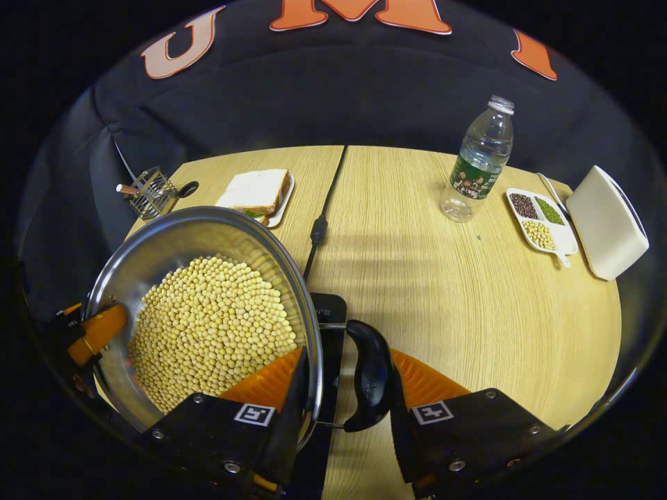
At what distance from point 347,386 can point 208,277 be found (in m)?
0.200

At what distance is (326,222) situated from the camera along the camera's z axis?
0.332m

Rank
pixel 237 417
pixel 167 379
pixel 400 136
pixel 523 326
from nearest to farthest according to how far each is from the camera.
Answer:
pixel 237 417 < pixel 167 379 < pixel 523 326 < pixel 400 136

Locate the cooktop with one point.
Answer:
(331,312)

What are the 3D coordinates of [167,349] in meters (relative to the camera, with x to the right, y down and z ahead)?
(-0.174, 0.111, 0.168)

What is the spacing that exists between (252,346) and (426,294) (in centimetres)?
21.1

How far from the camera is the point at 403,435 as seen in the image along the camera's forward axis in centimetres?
5.3

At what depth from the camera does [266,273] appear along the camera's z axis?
20.2 centimetres

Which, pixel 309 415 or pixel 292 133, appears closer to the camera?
pixel 309 415

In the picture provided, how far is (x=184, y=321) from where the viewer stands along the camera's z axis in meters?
0.183

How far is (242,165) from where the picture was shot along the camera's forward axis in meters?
0.491

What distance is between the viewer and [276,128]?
0.503 metres

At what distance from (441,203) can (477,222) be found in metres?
0.072

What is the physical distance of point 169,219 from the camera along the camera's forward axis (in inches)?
7.14

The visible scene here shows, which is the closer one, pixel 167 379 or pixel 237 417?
pixel 237 417

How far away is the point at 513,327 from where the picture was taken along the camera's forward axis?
21.6 cm

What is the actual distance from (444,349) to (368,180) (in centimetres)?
33.9

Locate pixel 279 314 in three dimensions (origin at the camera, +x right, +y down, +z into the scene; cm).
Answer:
(-4.7, 6.3, 18.7)
